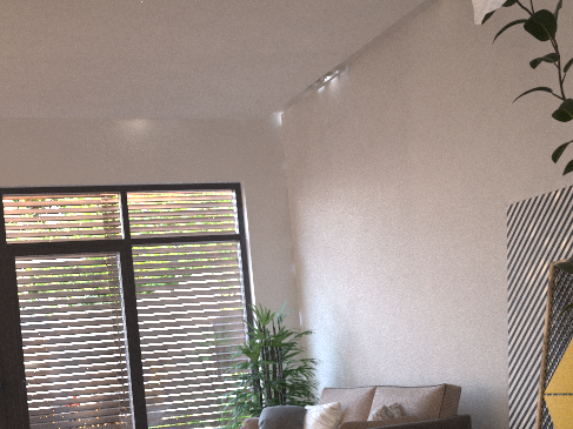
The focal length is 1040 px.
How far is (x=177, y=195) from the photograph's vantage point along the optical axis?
995 centimetres

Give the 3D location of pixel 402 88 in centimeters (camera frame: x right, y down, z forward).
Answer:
(87, -93, 793)

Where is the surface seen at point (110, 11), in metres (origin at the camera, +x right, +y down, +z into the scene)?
(-1.09, -1.24, 6.69)

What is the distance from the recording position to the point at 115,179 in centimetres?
959

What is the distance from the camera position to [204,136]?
9.96m

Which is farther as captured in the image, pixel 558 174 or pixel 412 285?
pixel 412 285

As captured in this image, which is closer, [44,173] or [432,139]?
[432,139]

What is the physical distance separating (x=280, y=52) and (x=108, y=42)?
129 centimetres

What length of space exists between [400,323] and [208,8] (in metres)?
2.83

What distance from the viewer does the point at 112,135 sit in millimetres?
9652

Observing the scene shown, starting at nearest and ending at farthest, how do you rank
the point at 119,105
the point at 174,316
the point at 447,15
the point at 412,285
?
the point at 447,15, the point at 412,285, the point at 119,105, the point at 174,316

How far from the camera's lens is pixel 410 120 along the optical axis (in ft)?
25.7

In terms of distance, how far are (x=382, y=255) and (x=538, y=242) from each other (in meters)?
2.17

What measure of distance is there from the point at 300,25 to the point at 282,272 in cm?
330

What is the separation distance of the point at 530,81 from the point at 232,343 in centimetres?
450

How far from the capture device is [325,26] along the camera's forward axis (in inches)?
289

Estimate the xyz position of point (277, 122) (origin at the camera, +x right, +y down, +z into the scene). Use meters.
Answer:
(-0.09, -0.87, 10.25)

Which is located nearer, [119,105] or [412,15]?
[412,15]

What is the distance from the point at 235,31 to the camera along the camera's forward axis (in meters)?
7.28

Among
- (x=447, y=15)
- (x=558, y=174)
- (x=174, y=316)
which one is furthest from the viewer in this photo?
(x=174, y=316)

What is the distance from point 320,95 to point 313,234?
4.09 feet

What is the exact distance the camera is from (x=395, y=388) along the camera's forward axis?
7.42 m

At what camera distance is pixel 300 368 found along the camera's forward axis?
924cm
